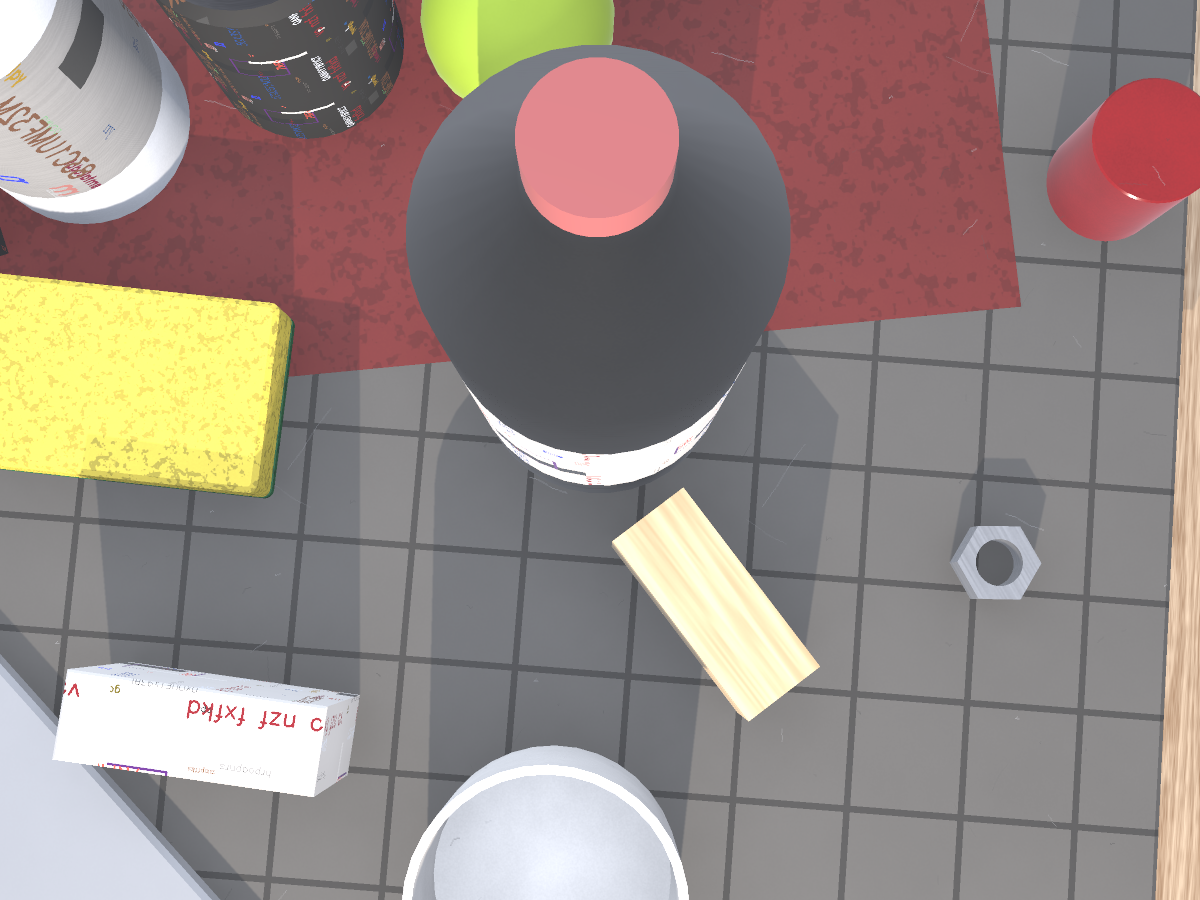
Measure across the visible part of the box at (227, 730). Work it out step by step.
Actual span ≈ 10.0 cm
Edge pixels: (61, 706), (351, 748)
Span in the image = √((351 - 61)² + (748 - 706)²) = 293 px
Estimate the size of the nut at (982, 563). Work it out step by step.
Actual span ≈ 3.2 cm
Edge pixels: (950, 563), (1040, 563)
Span in the image = 1040 - 950 = 90 px
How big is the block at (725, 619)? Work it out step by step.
Actual span ≈ 7.4 cm
Edge pixels: (646, 515), (782, 694)
Span in the image = √((782 - 646)² + (694 - 515)²) = 225 px
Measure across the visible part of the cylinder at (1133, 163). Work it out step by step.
Actual span ≈ 4.1 cm
Edge pixels: (1096, 110), (1166, 210)
Span in the image = √((1166 - 1096)² + (210 - 110)²) = 122 px
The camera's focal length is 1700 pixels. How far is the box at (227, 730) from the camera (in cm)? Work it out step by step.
Distance = focal length × actual span / span in the image = 1700 × 10.0 / 293 = 58.0 cm
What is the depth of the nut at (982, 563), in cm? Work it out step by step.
Distance = focal length × actual span / span in the image = 1700 × 3.2 / 90 = 60.4 cm
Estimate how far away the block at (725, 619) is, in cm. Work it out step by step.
Distance = focal length × actual span / span in the image = 1700 × 7.4 / 225 = 55.9 cm
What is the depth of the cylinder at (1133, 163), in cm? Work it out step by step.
Distance = focal length × actual span / span in the image = 1700 × 4.1 / 122 = 57.1 cm
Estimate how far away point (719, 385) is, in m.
0.399
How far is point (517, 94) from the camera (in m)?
0.363
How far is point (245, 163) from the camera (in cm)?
62.7
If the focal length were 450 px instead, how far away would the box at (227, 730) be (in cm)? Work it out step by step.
Distance = focal length × actual span / span in the image = 450 × 10.0 / 293 = 15.4 cm
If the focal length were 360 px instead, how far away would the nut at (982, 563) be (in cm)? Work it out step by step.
Distance = focal length × actual span / span in the image = 360 × 3.2 / 90 = 12.8 cm
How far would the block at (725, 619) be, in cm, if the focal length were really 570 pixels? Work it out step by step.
Distance = focal length × actual span / span in the image = 570 × 7.4 / 225 = 18.7 cm
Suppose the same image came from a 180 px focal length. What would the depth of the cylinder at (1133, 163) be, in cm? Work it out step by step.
Distance = focal length × actual span / span in the image = 180 × 4.1 / 122 = 6.0 cm
